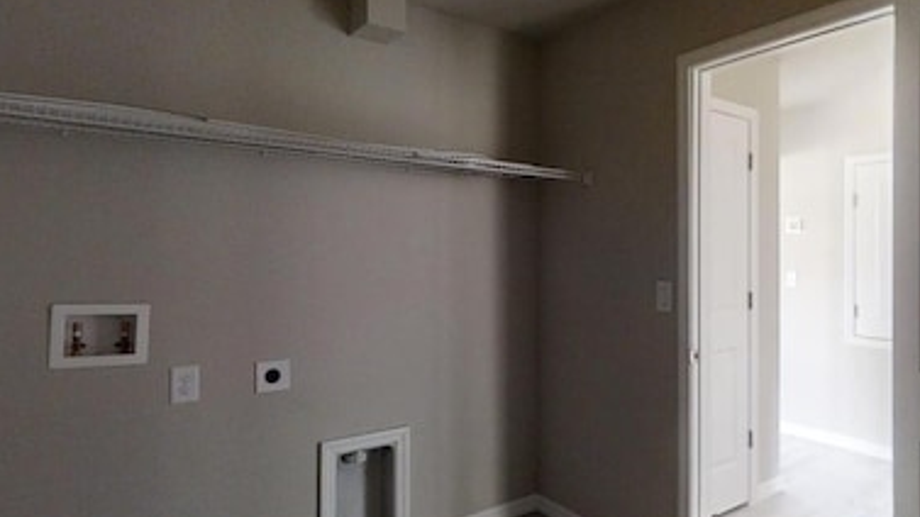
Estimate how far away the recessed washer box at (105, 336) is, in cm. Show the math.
Opposite edges: (48, 337), (149, 335)
Real size ≈ 31.8 cm
Size in pixels = √((149 − 48)² + (337 − 335)²) = 101 px
Focal length ≈ 580 px
Depth = focal length × real size / size in pixels = 580 × 31.8 / 101 = 182.6 cm
